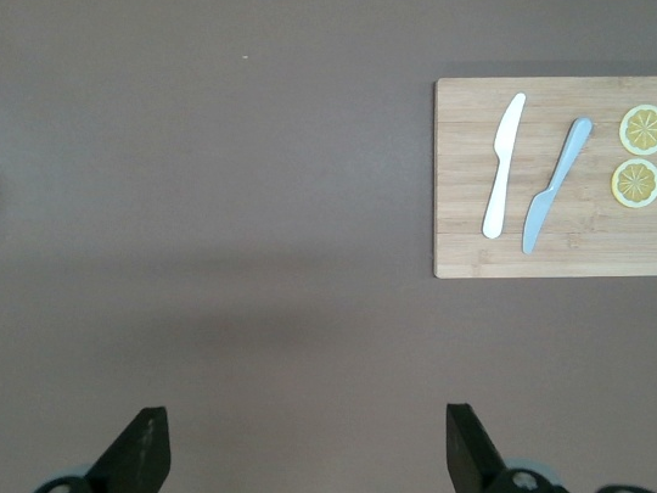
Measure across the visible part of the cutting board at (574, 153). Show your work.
Real size ≈ 23.6 cm
Edges: (574, 78), (574, 275)
Apparent size = 275 − 78 = 197 px
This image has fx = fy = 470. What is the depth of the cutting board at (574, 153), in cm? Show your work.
Distance from the camera = focal length × real size / apparent size = 470 × 23.6 / 197 = 56.3 cm
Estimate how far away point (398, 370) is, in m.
0.60
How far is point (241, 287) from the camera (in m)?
0.59
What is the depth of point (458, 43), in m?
0.56
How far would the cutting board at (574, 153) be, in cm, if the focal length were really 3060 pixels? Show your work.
Distance from the camera = focal length × real size / apparent size = 3060 × 23.6 / 197 = 366.6 cm
